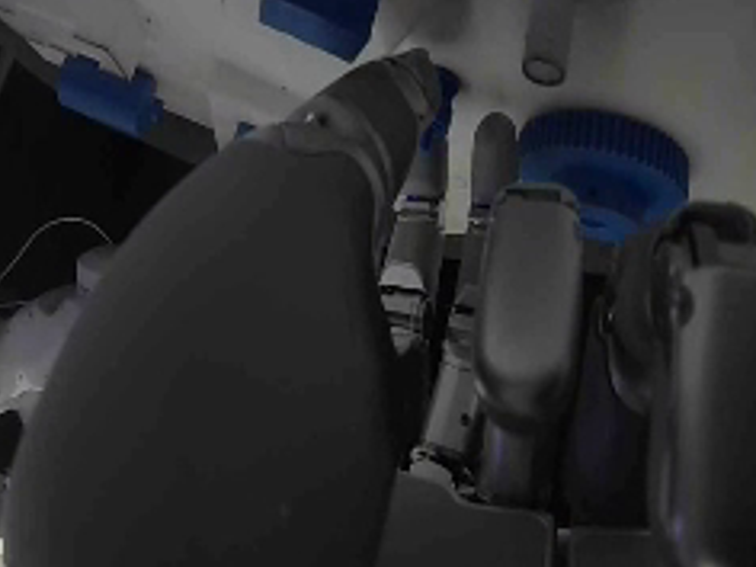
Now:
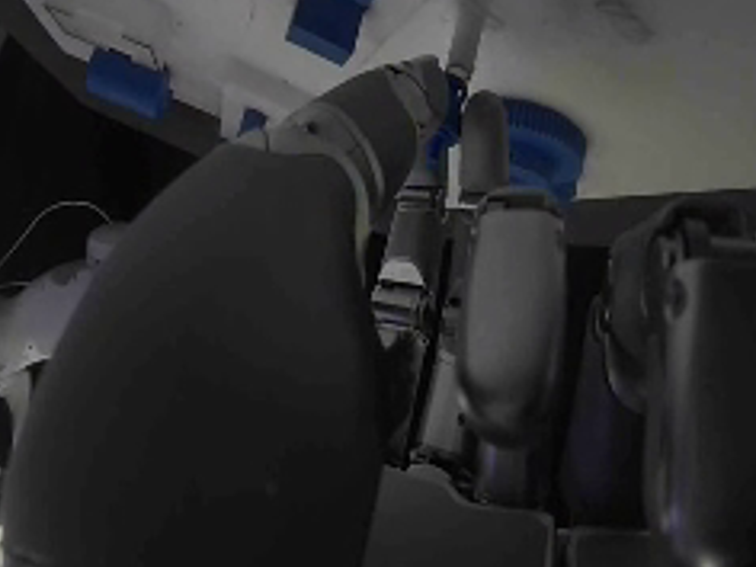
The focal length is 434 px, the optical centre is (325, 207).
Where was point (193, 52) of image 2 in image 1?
[173, 55]
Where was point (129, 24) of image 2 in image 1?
[79, 21]
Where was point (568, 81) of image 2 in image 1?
[690, 88]
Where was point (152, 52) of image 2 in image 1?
[113, 57]
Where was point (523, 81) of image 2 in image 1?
[622, 87]
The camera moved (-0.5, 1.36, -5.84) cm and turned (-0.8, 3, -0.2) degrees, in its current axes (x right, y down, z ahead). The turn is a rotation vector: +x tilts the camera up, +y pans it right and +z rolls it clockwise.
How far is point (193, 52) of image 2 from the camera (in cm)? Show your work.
Same point in image 1: (173, 55)
Lens distortion: too large to triangulate
Depth by eye ≈ 26.8 cm
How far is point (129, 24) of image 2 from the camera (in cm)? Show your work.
Same point in image 1: (79, 21)
Lens distortion: too large to triangulate
Depth by eye ≈ 20.7 cm
